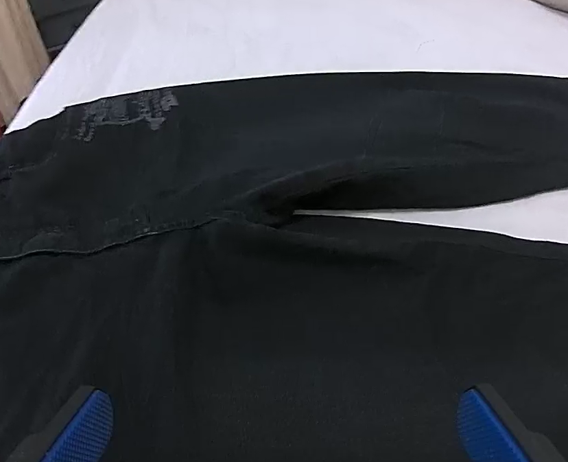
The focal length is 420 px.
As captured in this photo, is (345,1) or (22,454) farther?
(345,1)

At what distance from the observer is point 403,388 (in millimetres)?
220

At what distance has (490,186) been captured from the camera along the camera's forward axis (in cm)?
33.9

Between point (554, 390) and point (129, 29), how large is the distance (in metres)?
0.740

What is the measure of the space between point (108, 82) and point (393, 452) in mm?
516

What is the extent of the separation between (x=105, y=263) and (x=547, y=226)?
1.161 ft

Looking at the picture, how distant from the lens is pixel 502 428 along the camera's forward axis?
3.30 inches

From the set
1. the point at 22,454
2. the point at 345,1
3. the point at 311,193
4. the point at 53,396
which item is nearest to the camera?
the point at 22,454

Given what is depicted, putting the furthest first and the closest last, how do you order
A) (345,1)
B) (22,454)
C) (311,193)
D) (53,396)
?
(345,1)
(311,193)
(53,396)
(22,454)

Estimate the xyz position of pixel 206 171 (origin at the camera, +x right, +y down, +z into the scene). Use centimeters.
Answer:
(-6.3, -4.8, 33.9)

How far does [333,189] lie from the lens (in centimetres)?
31.2

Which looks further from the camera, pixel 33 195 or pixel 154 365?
pixel 33 195

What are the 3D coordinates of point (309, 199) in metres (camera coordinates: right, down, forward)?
(0.019, -0.023, 0.309)

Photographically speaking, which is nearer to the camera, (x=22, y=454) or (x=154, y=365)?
(x=22, y=454)

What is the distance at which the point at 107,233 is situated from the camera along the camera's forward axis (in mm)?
301

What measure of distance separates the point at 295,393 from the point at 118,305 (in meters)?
0.128

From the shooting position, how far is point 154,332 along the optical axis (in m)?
0.246

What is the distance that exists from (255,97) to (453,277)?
27.5cm

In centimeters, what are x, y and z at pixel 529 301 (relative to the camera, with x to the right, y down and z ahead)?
(17.1, 4.6, 25.7)

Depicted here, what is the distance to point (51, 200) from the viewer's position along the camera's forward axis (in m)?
0.326

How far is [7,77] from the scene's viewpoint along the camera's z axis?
1.390m

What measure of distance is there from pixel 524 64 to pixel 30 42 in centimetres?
187.7

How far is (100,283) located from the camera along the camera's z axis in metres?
0.271
